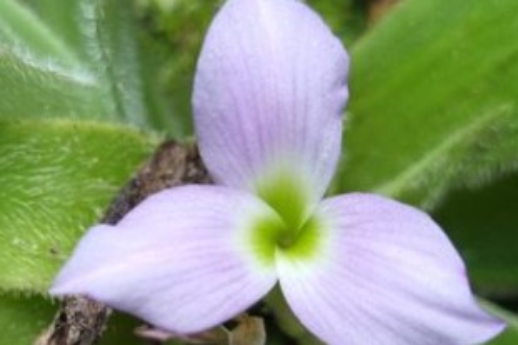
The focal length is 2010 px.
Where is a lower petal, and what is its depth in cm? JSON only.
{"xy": [383, 285], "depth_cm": 14.9}
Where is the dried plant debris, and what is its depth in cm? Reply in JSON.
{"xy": [92, 314], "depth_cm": 16.5}
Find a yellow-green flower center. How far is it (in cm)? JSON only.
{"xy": [285, 222], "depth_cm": 15.9}
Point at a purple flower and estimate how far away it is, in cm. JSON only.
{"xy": [282, 210], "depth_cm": 15.9}
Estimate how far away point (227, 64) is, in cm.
15.5
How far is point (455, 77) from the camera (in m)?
0.183
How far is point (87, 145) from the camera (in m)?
0.176
